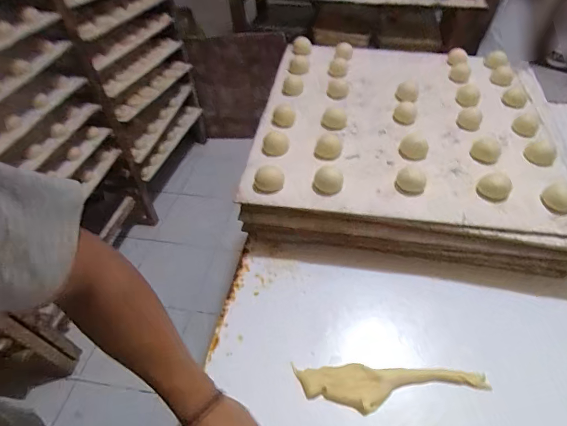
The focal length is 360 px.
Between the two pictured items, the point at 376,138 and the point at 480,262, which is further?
the point at 376,138

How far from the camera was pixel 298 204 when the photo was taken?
1.955 ft

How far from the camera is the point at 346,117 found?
733mm

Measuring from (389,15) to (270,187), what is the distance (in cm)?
162.6

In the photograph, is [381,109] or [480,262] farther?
[381,109]

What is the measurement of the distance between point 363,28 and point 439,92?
1.19 metres

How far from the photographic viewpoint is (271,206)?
59.8cm

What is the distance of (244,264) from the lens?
65.1cm

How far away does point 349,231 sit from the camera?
1.999 feet

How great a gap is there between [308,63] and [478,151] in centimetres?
46.0

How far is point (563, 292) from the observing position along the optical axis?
0.61 meters

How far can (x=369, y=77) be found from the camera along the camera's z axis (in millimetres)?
853

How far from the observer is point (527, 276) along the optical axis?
0.63 meters

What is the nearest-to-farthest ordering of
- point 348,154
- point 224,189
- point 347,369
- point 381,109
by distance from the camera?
point 347,369 → point 224,189 → point 348,154 → point 381,109

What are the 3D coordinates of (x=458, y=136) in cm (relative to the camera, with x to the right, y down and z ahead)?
(35.7, -15.5, 70.8)

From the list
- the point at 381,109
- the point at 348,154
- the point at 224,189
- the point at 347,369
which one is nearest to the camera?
the point at 347,369

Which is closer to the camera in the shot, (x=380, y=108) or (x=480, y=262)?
(x=480, y=262)

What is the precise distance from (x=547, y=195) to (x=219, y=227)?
55.8cm

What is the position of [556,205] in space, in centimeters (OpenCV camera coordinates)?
(45.5, -1.3, 57.0)

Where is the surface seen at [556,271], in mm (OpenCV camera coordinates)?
(488, 105, 614)

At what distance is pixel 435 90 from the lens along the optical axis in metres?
0.84

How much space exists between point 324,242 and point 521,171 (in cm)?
39.6

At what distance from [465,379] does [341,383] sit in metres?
0.18
